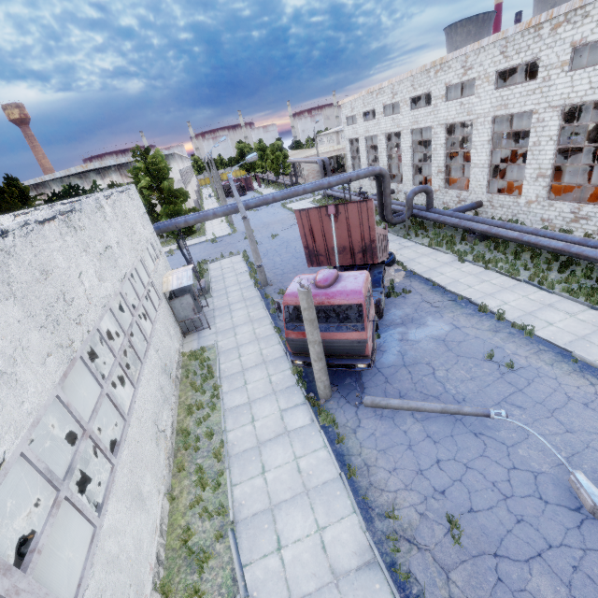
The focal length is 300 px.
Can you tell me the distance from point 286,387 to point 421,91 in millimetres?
27466

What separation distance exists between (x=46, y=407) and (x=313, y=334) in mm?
6300

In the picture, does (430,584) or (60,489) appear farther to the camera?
(430,584)

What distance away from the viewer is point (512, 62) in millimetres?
18047

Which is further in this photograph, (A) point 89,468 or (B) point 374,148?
(B) point 374,148

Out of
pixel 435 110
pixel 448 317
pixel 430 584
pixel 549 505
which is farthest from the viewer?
pixel 435 110

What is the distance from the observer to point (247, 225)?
19.1 meters

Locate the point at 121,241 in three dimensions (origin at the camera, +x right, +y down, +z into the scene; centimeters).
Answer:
(-702, -227, 1180)

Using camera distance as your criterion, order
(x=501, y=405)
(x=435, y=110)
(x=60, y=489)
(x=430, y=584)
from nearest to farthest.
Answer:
1. (x=60, y=489)
2. (x=430, y=584)
3. (x=501, y=405)
4. (x=435, y=110)

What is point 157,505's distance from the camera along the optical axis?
7.93m

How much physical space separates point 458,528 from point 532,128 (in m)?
22.0

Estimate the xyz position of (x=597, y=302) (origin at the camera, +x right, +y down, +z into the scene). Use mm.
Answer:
(12075, 132, 12094)

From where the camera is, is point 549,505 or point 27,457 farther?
point 549,505

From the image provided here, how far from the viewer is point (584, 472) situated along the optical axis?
718 centimetres

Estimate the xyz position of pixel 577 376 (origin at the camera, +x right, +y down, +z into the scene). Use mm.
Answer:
(8847, 2445, 9484)

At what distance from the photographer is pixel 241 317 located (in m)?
17.4

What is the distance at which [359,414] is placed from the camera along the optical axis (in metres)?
9.92

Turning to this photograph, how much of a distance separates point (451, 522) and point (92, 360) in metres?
17.8

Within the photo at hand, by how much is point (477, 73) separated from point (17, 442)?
28694mm

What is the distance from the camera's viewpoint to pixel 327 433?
955cm

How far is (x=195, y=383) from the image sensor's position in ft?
40.5

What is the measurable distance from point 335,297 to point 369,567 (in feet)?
22.0

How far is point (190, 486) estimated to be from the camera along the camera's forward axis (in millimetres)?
8938
